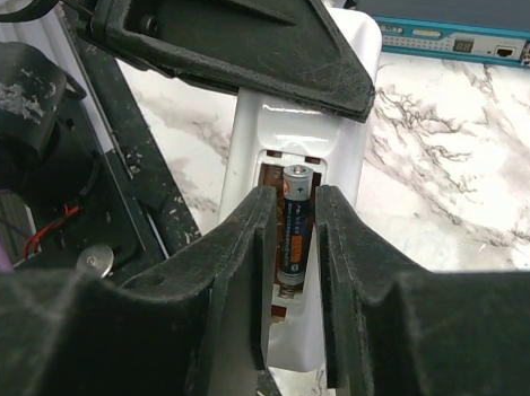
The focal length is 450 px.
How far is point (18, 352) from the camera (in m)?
0.030
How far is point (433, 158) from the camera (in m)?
0.365
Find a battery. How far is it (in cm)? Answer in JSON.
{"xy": [297, 175], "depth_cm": 14.5}
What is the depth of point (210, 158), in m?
0.389
